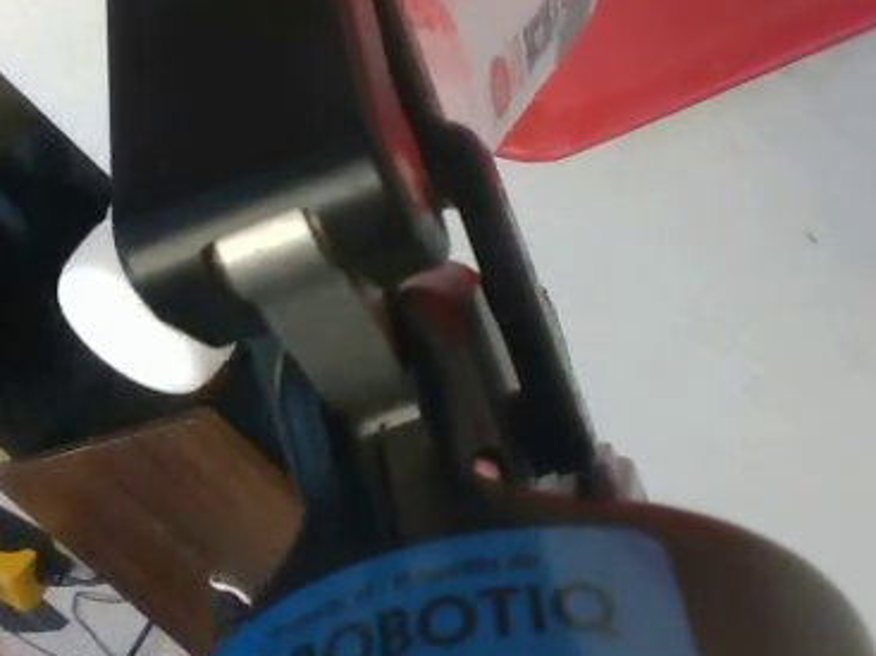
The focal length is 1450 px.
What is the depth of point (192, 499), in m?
1.011
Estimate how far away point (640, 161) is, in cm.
48.5
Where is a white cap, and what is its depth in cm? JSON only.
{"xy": [103, 308], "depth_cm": 24.8}
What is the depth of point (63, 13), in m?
0.597
